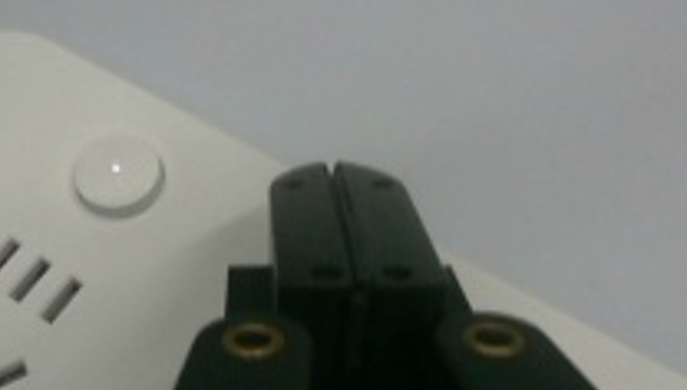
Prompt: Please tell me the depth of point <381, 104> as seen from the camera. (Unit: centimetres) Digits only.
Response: 16.8

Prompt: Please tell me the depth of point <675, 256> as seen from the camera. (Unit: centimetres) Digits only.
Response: 15.2

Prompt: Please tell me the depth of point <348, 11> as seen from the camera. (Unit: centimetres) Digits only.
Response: 18.2

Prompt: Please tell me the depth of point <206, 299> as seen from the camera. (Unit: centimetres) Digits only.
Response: 10.5

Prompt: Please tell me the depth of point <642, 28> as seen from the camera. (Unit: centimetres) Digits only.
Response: 18.4

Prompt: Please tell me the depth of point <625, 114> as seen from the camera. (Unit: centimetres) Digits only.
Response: 17.0

